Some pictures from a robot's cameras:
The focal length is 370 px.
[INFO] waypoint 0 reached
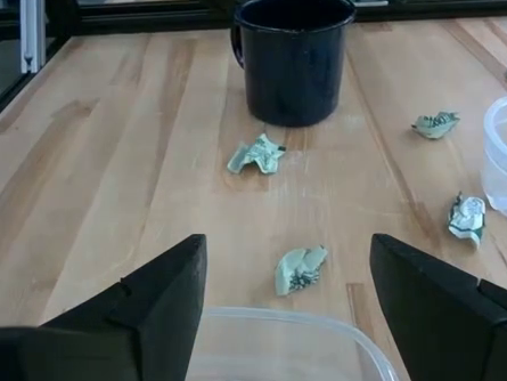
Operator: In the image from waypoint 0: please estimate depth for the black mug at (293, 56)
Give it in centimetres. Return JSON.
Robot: {"answer_cm": 28.8}
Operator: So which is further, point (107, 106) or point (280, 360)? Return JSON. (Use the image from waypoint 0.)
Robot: {"answer": "point (107, 106)"}
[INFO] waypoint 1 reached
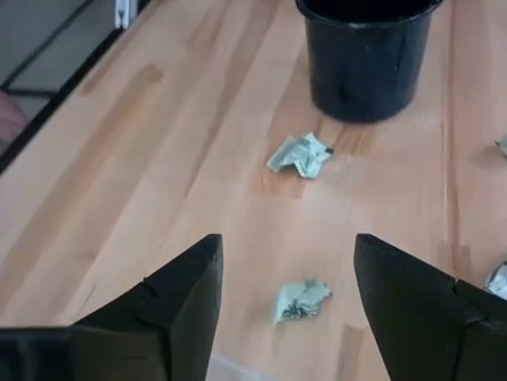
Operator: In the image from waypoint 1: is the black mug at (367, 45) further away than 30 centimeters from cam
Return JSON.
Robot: {"answer": false}
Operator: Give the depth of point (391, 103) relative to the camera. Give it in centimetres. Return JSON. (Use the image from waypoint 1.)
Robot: {"answer_cm": 28.4}
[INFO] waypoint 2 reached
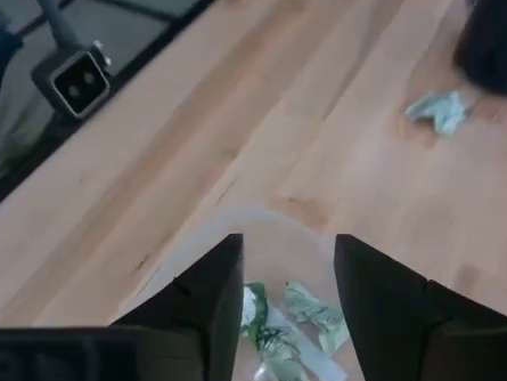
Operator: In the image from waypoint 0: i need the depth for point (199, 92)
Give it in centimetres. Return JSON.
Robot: {"answer_cm": 38.9}
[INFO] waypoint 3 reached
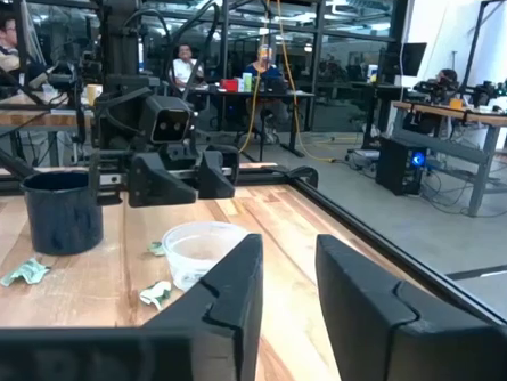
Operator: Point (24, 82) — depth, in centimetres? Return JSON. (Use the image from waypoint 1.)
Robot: {"answer_cm": 210.4}
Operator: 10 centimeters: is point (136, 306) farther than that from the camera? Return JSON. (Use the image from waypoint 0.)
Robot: {"answer": false}
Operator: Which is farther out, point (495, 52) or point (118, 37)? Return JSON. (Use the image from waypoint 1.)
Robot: {"answer": "point (118, 37)"}
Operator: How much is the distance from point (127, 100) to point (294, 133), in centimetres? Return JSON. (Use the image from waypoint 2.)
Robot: {"answer_cm": 15.9}
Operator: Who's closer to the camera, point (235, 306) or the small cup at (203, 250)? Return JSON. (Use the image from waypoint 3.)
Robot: {"answer": "point (235, 306)"}
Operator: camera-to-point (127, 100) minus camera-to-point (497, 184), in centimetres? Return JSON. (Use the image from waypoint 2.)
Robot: {"answer_cm": 8.2}
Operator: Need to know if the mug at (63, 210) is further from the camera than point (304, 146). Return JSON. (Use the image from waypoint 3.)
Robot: {"answer": false}
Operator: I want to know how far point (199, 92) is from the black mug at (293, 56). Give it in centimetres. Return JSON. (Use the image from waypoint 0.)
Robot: {"answer_cm": 13.3}
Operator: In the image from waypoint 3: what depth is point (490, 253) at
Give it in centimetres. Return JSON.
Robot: {"answer_cm": 232.7}
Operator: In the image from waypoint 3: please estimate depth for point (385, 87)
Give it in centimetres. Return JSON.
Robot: {"answer_cm": 349.3}
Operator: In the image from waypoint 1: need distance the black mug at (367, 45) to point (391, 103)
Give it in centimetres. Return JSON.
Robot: {"answer_cm": 6.0}
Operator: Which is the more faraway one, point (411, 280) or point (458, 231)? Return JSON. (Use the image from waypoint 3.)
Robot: {"answer": "point (458, 231)"}
